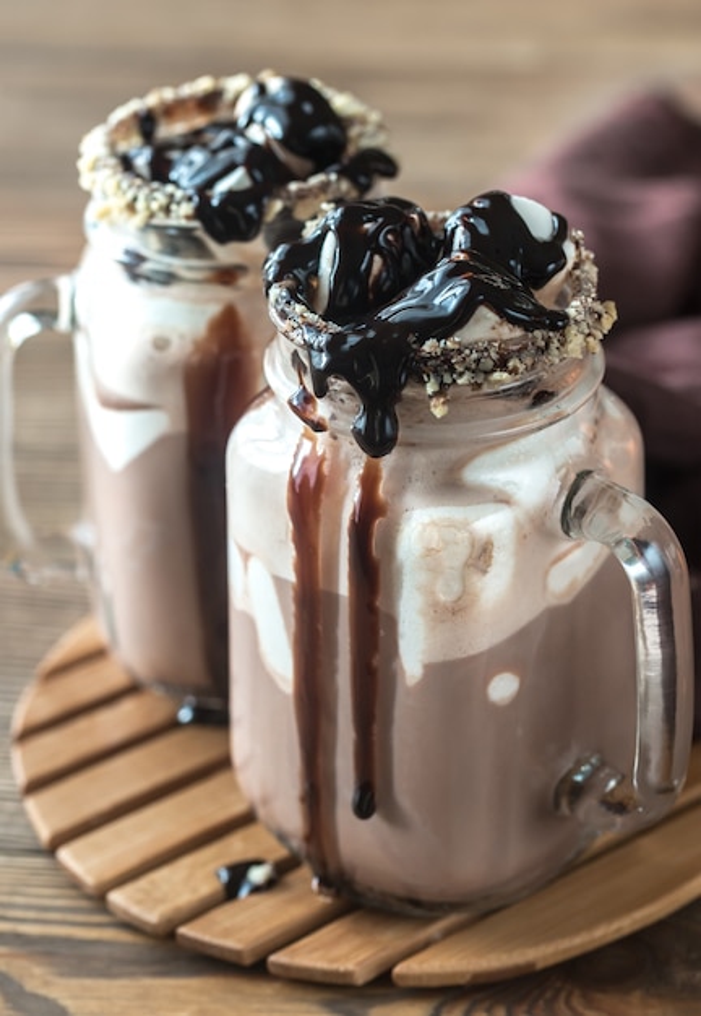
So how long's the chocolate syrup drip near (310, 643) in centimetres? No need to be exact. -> 9cm
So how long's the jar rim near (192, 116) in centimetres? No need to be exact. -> 7cm
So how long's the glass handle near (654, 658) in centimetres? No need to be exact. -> 7cm
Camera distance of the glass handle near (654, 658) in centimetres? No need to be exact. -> 53cm
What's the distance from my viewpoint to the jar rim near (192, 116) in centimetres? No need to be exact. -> 62cm
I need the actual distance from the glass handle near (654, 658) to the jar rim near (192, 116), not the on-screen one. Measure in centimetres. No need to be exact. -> 18cm
